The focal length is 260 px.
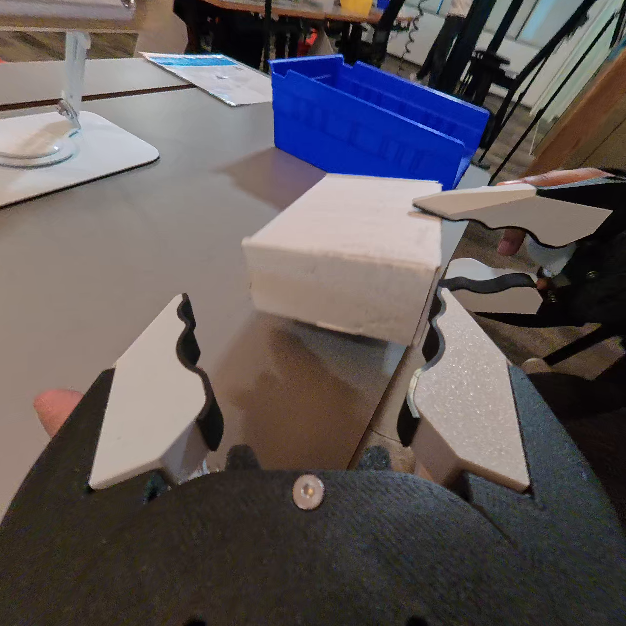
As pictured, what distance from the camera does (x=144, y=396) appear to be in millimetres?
73

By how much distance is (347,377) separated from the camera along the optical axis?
0.21 m

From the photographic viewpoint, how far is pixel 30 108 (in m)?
0.36

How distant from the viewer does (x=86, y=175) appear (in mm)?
290

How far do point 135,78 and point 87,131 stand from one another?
0.26 metres

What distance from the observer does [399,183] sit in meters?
0.22

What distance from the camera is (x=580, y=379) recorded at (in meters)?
0.26

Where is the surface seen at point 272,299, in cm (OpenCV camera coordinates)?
(-2.5, -0.8, 16.4)

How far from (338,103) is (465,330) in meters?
0.36

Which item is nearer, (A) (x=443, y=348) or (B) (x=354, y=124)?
(A) (x=443, y=348)

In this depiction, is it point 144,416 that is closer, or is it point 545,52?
point 144,416

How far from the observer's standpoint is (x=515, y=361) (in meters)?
1.23

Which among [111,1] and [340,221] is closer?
[340,221]

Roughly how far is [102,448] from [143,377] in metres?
0.02

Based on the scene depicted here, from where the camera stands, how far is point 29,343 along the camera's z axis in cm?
17.9

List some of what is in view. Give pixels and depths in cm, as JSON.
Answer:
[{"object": "printed sheet", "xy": [216, 78], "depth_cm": 58.1}, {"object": "blue plastic bin", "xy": [365, 115], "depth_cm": 32.9}, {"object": "shut white mailer box", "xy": [342, 250], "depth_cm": 13.5}]

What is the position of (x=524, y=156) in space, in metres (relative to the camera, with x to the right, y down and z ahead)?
(2.582, -1.902, 3.203)

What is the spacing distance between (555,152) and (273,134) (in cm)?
268.6
